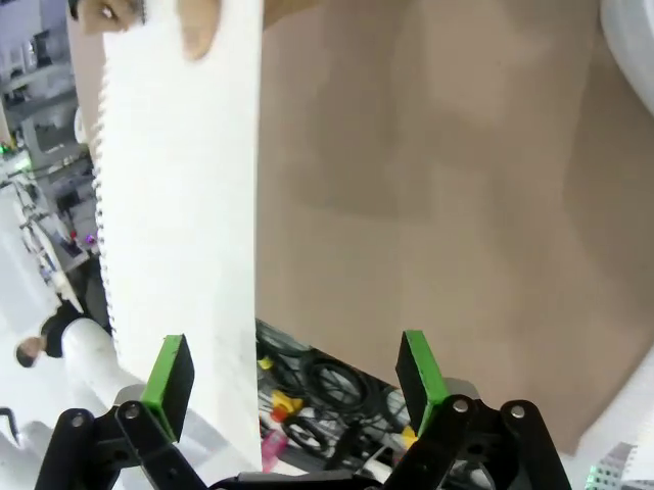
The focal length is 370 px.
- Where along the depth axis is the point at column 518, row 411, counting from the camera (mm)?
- 89 mm
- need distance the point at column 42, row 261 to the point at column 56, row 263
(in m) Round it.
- 0.14 m
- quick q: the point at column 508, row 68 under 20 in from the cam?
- Yes
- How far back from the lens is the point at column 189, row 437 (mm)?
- 880 mm
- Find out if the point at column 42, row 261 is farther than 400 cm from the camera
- No
